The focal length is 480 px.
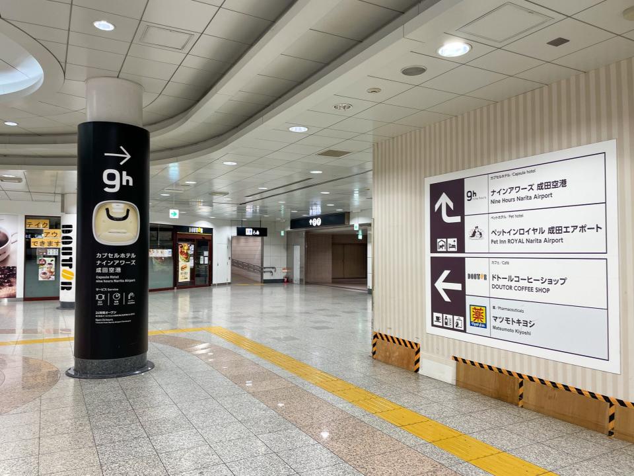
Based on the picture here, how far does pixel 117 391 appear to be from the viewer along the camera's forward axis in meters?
5.88

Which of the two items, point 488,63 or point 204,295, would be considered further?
point 204,295

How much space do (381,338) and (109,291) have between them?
4.18 meters

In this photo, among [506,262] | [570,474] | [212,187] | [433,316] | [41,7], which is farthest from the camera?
[212,187]

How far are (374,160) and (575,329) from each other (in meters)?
4.36

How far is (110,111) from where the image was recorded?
654cm

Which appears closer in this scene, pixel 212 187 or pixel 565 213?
pixel 565 213

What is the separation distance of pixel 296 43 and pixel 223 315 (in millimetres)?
9671

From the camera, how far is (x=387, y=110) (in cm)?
636

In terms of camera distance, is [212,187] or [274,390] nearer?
[274,390]

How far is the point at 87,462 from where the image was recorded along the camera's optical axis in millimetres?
3873

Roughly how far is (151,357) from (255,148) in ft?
13.1

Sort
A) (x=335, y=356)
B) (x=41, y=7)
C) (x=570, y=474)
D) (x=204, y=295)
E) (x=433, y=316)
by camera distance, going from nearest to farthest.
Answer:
(x=570, y=474) < (x=41, y=7) < (x=433, y=316) < (x=335, y=356) < (x=204, y=295)

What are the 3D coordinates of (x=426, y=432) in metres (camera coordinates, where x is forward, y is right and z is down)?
(4.62, 1.06, 1.88)

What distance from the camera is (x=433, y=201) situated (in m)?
6.79

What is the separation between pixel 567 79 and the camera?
507cm

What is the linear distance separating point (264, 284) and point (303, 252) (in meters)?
2.80

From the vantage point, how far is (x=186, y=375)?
6688mm

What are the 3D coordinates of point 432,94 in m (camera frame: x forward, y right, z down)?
(5.68, 1.38, -1.71)

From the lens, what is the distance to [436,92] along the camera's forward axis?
222 inches

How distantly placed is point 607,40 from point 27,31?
18.6ft

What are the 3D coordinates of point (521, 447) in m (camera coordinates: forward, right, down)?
(4.28, 1.84, 1.88)

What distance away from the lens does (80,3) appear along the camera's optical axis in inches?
174
